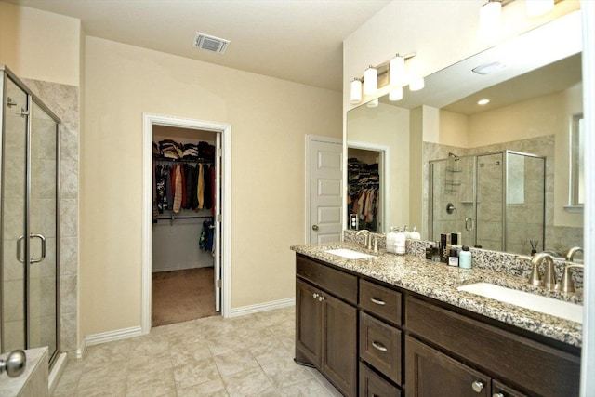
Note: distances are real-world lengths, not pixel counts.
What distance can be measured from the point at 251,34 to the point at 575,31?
2.19 m

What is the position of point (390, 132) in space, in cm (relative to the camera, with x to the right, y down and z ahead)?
(71, -51, 228)

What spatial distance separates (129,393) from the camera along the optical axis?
6.40 feet

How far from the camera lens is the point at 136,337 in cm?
276

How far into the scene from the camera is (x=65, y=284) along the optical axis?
2354mm

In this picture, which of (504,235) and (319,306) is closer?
(504,235)

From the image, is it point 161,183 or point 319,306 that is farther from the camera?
point 161,183

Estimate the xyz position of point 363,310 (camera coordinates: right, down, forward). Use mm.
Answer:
(358, 600, 1597)

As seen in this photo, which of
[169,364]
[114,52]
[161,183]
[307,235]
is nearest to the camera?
[169,364]

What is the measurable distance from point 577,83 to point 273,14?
1.96 metres

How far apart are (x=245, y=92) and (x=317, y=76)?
848 mm

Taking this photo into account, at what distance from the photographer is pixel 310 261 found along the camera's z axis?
212 centimetres

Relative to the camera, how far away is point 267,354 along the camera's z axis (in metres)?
2.44

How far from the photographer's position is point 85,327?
260 centimetres

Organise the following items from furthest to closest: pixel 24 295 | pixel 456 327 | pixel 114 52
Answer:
1. pixel 114 52
2. pixel 24 295
3. pixel 456 327

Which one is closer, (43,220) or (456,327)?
(456,327)

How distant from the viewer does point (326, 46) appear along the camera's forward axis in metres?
2.79

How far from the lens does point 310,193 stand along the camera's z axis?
12.1 feet

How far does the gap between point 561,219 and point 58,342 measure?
11.0ft

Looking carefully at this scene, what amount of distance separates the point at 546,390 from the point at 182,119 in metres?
3.16

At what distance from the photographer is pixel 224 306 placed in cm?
320

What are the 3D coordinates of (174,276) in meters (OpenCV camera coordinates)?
(-2.05, 1.30, 4.94)

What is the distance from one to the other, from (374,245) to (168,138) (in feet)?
14.8
